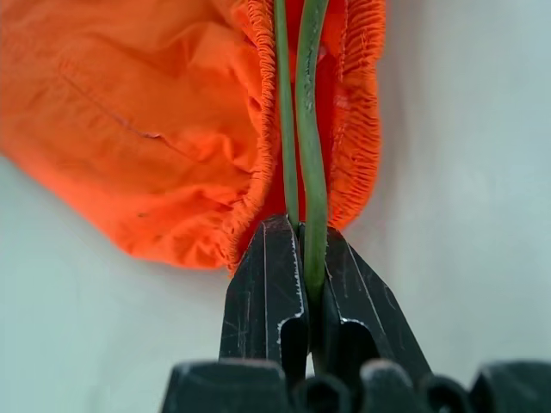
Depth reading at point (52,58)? 19.6 centimeters
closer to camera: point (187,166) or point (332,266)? point (332,266)
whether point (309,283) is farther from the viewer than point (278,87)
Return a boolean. false
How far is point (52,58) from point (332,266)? 21.4 centimeters
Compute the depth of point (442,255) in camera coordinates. 14.5 centimeters
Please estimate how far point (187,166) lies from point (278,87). 7.4 centimeters
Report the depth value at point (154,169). 15.5 centimeters
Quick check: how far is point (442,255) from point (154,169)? 13.3 centimeters
